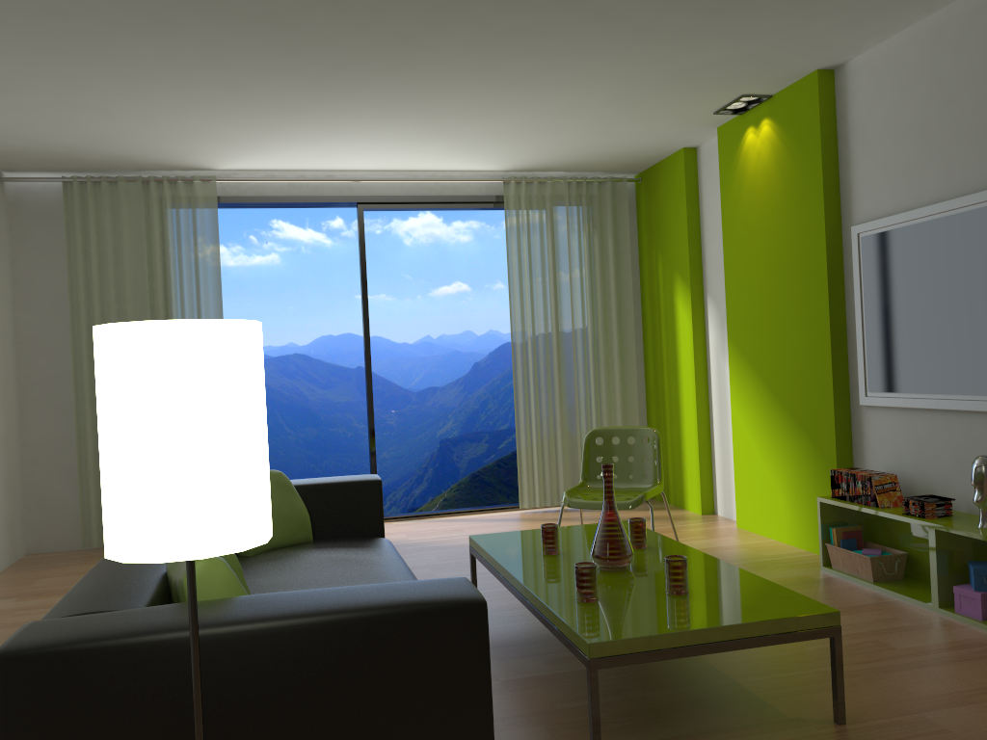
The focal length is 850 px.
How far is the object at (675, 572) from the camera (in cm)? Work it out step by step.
Endpoints: (675, 554), (677, 595)
Physical size ≈ 13.9 cm
Size in the image = √((677 - 675)² + (595 - 554)²) = 41 px
Distance from the camera = focal length × physical size / size in the image = 850 × 13.9 / 41 = 288.2 cm
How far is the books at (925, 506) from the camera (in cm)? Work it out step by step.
Endpoints: (903, 506), (952, 506)
Physical size ≈ 21.7 cm
Size in the image = 952 - 903 = 49 px
Distance from the camera = focal length × physical size / size in the image = 850 × 21.7 / 49 = 376.4 cm
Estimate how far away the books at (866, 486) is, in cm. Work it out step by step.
Endpoints: (830, 482), (901, 493)
Physical size ≈ 35.4 cm
Size in the image = √((901 - 830)² + (493 - 482)²) = 72 px
Distance from the camera = focal length × physical size / size in the image = 850 × 35.4 / 72 = 417.9 cm
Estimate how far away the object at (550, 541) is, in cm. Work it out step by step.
Endpoints: (549, 523), (551, 555)
Physical size ≈ 13.5 cm
Size in the image = √((551 - 549)² + (555 - 523)²) = 32 px
Distance from the camera = focal length × physical size / size in the image = 850 × 13.5 / 32 = 358.6 cm
